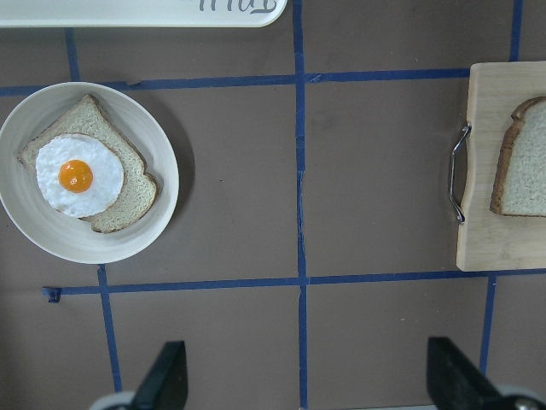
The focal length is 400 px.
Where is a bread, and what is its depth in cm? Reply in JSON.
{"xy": [528, 157], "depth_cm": 43.4}
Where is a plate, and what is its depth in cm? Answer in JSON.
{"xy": [51, 243], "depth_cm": 44.9}
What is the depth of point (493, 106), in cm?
43.1
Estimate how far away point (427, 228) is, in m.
0.477
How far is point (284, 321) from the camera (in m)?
0.501
